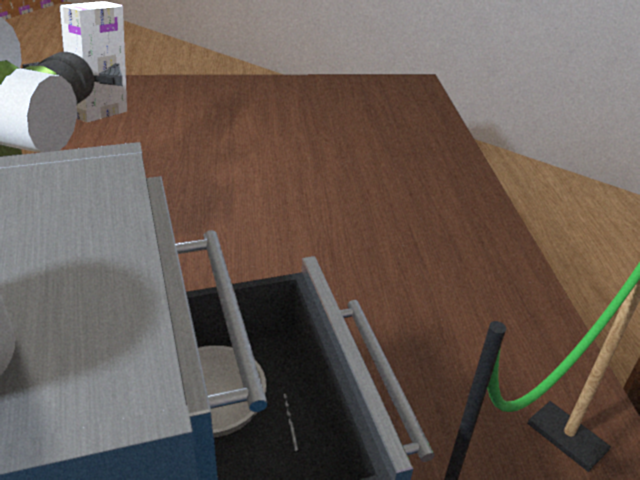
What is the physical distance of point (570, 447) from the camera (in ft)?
2.977

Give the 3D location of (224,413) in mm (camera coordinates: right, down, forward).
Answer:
(-80, 146, 543)

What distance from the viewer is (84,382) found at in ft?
1.027

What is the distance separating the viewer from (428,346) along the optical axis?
1.066 meters

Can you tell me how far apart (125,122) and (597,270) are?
1.825 m

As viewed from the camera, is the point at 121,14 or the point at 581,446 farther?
the point at 121,14

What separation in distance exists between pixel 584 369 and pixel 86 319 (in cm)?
90.4

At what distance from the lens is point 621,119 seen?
9.188 ft

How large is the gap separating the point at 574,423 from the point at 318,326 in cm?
54.4

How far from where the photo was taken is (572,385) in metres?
1.015

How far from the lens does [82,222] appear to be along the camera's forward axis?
412mm

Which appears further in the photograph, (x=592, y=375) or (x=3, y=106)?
(x=592, y=375)

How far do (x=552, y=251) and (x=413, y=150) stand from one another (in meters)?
1.240

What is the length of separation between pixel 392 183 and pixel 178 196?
0.471 meters

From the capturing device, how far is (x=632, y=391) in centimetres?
155.9

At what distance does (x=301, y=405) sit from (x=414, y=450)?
118 mm

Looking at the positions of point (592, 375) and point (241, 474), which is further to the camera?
point (592, 375)

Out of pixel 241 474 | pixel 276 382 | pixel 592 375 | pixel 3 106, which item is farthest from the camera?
pixel 592 375

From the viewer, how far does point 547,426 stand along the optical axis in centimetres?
93.4

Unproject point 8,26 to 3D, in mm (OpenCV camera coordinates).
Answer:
(-371, -254, 770)

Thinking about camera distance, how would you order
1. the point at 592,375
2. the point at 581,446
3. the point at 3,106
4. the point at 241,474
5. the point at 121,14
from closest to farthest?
the point at 241,474
the point at 3,106
the point at 592,375
the point at 581,446
the point at 121,14

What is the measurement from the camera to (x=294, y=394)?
56.7cm

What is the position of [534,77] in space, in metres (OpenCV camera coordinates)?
(0.972, -0.736, 2.927)
